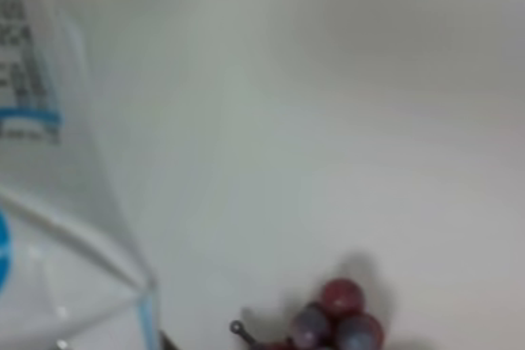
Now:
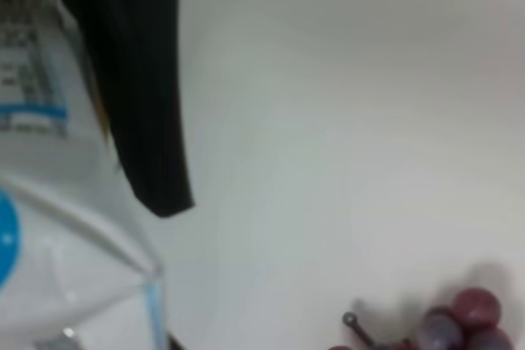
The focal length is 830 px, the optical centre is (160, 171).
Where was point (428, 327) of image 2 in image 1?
[297, 321]
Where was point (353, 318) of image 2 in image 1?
[239, 325]
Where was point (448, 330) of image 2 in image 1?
[316, 321]
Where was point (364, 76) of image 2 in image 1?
[223, 100]
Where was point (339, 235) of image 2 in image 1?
[221, 250]
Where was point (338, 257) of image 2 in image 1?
[222, 271]
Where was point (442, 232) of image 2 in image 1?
[311, 233]
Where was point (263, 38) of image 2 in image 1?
[131, 78]
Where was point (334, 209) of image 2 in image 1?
[213, 227]
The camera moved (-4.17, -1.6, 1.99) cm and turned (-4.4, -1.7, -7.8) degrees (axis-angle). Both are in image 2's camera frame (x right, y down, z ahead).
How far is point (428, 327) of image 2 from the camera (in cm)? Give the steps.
Match in image 1: (297, 321)
Lens distortion: small
Without the rotation = (297, 321) rotated by (4.4, 1.7, 7.8) degrees = (303, 275)
Shift in x = 303 − 428 = -125 px
Pixels from centre = 303 − 160 = 143 px
Depth = (focal length × move right − pixels from centre × move ahead) / shift = (830 × (-4.17) − 143 × 1.99) / (-125) = (-3461.1 − 284.57) / (-125) = -3745.67 / (-125) = 30.0 cm
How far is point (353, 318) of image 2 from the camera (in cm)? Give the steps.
Match in image 1: (239, 325)
Lens distortion: small
Without the rotation = (239, 325) rotated by (4.4, 1.7, 7.8) degrees = (246, 271)
Shift in x = 246 − 353 = -107 px
Pixels from centre = 246 − 160 = 86 px
Depth = (focal length × move right − pixels from centre × move ahead) / shift = (830 × (-4.17) − 86 × 1.99) / (-107) = (-3461.1 − 171.14) / (-107) = -3632.24 / (-107) = 33.9 cm
